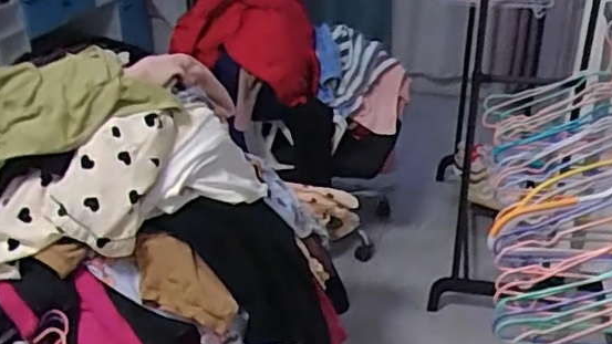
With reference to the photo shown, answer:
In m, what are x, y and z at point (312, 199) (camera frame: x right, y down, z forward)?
(0.018, 0.073, 1.803)

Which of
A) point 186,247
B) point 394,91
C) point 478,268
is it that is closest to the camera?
point 186,247

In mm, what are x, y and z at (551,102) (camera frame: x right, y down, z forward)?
(444, -126, 1216)

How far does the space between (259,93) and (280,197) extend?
2.948ft

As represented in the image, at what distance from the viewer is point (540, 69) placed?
1.974 meters

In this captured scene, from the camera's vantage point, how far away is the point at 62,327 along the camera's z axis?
1202 mm

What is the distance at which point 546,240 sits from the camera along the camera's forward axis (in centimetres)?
89.2

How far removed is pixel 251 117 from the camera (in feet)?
8.476

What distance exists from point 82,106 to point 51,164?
11.8 cm

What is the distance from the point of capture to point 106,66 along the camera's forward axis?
4.444 feet

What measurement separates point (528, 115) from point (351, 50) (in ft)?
5.388

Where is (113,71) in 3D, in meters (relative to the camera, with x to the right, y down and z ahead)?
(-0.370, -0.194, 1.329)

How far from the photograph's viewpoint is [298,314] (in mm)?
1306

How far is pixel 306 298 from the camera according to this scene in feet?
4.340

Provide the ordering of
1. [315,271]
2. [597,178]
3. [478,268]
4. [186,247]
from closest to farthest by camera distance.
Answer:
[597,178] < [186,247] < [315,271] < [478,268]

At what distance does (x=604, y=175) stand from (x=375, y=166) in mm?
1669

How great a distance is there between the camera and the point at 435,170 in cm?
292.7

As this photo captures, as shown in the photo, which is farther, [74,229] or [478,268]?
[478,268]

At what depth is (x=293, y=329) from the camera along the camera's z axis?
130.3cm

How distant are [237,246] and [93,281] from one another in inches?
10.21

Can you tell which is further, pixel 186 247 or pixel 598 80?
pixel 186 247

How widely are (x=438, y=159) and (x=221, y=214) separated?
170.0cm

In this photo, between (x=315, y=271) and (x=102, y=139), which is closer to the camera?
(x=102, y=139)
